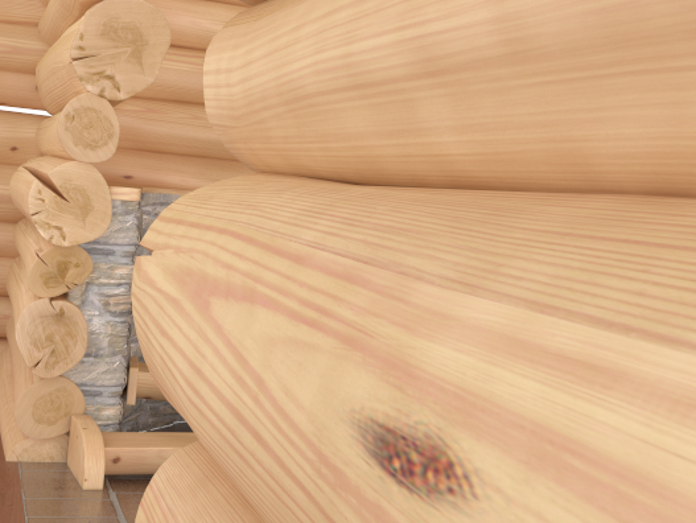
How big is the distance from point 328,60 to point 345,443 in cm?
65

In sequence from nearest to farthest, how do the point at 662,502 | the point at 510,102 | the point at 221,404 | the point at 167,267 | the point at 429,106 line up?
the point at 662,502
the point at 510,102
the point at 429,106
the point at 221,404
the point at 167,267

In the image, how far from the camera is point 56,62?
664 cm

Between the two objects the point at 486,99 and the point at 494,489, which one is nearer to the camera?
the point at 494,489

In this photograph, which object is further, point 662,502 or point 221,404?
point 221,404

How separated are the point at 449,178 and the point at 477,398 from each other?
54 cm

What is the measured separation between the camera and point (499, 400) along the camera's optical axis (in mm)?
666

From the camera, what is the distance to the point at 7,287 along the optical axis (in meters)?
8.85

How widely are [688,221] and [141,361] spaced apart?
6685 millimetres

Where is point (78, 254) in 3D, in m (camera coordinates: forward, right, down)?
(6.26, -1.44, -0.04)

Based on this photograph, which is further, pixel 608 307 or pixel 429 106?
pixel 429 106

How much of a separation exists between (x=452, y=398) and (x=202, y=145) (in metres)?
7.03

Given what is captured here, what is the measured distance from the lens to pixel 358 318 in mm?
927

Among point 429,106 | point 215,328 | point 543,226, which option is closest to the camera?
point 543,226

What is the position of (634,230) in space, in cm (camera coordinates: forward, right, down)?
(72, 18, -2)

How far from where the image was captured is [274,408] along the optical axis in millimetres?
1046

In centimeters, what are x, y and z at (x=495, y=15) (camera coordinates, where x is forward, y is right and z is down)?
(94, 12, -20)

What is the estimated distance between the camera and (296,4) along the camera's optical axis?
167cm

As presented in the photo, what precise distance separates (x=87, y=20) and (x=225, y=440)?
4.84 m

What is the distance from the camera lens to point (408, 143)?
48.1 inches

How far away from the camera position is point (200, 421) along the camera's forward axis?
1.38 metres

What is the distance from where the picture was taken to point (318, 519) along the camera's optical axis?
902 millimetres

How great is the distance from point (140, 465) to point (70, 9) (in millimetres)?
2564
